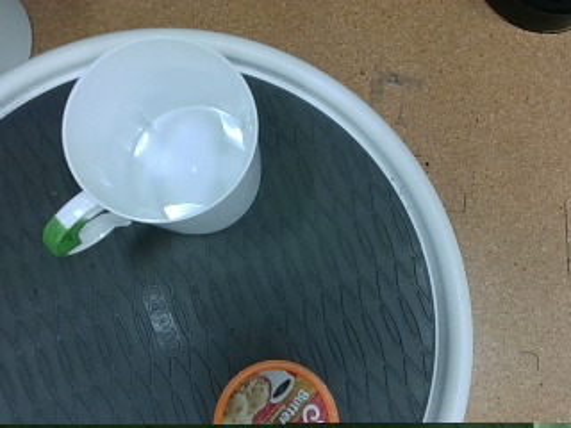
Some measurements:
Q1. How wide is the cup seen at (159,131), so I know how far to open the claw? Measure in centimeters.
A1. 7.1 centimeters

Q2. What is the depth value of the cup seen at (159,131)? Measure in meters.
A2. 0.273 meters

